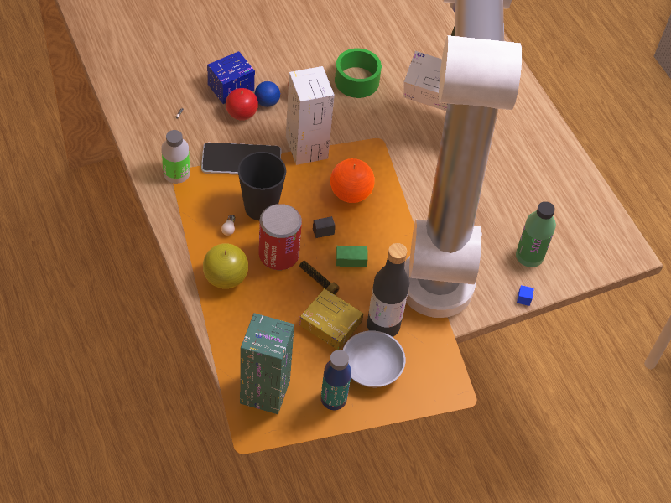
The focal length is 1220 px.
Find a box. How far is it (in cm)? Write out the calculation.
Position in the image: (230, 75)
Edges: (209, 86), (253, 68)
Size in the image = sqrt((253 - 209)^2 + (86 - 68)^2) = 48 px
Real size ≈ 9.6 cm
Depth = focal length * real size / size in the image = 1220 * 9.6 / 48 = 244.0 cm
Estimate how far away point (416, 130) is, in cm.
242.7
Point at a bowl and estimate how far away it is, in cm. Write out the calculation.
Position in the image: (375, 359)
Edges: (368, 331), (383, 386)
Size in the image = sqrt((383 - 368)^2 + (386 - 331)^2) = 57 px
Real size ≈ 10.1 cm
Depth = focal length * real size / size in the image = 1220 * 10.1 / 57 = 216.2 cm
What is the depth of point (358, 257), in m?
2.211
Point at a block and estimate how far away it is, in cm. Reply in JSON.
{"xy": [324, 227], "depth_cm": 223.8}
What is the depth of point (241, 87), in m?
2.424
